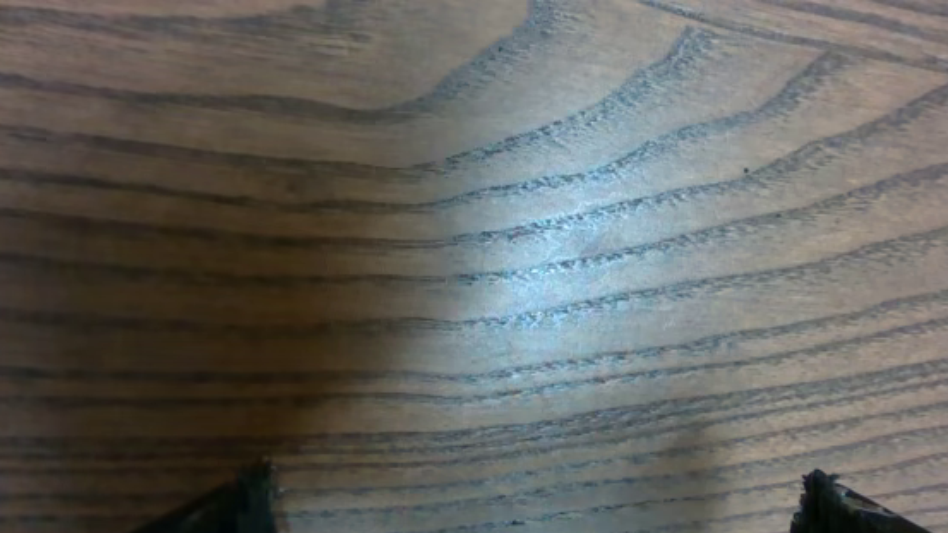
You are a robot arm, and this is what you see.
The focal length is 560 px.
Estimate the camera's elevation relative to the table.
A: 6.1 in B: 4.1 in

B

